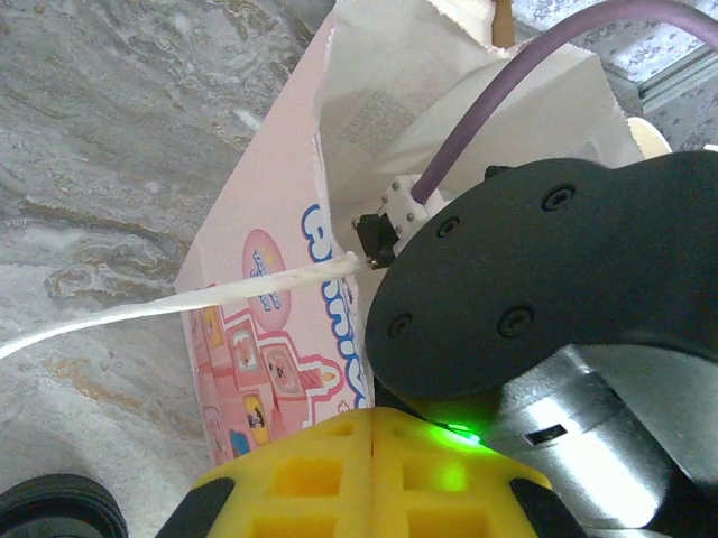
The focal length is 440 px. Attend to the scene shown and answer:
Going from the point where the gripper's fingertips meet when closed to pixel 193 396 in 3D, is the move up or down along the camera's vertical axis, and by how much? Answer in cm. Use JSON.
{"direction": "down", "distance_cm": 6.3}

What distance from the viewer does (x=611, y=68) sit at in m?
0.77

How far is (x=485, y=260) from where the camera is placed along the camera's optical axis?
0.269ft

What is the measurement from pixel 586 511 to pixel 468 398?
0.05 metres

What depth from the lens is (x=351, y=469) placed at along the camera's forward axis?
6.5cm

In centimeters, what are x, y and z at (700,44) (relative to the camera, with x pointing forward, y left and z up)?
(72.8, -56.1, 37.7)

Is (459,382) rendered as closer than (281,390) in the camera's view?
Yes

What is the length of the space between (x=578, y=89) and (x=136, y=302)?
1.067ft

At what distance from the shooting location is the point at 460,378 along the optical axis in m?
0.07

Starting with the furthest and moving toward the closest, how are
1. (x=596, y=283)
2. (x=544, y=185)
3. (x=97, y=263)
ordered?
(x=97, y=263), (x=544, y=185), (x=596, y=283)

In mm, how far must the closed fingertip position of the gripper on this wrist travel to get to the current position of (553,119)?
133

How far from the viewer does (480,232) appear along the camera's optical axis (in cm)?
8.9

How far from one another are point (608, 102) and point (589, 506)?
0.424ft

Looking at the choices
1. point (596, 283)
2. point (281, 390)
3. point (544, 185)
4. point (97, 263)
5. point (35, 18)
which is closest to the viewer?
point (596, 283)

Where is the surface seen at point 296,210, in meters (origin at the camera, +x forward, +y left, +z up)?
(0.135, 0.021, 0.018)

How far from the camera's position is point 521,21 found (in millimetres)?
673

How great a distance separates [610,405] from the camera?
2.68 inches

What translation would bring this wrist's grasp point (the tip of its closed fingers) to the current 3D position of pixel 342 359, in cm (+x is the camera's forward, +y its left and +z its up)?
(2.7, 0.7, 1.1)

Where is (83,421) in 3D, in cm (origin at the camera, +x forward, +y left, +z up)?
(30.5, 19.7, -10.7)

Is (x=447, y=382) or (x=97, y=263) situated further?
(x=97, y=263)

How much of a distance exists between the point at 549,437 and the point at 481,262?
0.105ft

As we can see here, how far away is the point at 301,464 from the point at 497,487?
0.03 metres

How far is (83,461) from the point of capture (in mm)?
300

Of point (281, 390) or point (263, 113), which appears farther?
point (263, 113)

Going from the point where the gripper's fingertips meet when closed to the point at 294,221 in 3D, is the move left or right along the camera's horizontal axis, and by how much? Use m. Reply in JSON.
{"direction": "left", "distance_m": 0.023}

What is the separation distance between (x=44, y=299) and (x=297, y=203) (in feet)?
0.91

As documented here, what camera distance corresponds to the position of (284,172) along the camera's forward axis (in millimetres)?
140
